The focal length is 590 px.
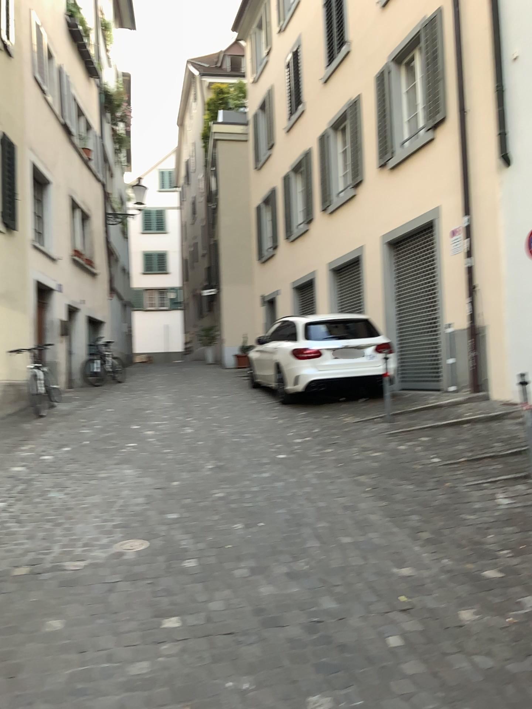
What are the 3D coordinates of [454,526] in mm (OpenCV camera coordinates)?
(1185, 1100, 3754)

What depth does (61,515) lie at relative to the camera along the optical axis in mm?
4004

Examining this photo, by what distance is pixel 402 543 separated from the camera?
3492 millimetres

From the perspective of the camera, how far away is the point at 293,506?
4.18m

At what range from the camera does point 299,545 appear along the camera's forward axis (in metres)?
3.47

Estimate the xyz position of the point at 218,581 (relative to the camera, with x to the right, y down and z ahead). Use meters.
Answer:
(-0.24, 1.16, 3.01)

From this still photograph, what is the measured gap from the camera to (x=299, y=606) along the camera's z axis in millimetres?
2740

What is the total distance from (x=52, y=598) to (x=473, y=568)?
2145 millimetres

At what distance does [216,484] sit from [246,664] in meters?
2.44

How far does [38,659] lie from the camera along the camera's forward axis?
7.75 feet

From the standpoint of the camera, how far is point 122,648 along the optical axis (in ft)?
7.99

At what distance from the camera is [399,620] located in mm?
2609

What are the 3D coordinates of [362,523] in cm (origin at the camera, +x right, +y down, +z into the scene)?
(62, 110, 382)

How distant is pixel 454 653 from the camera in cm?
236
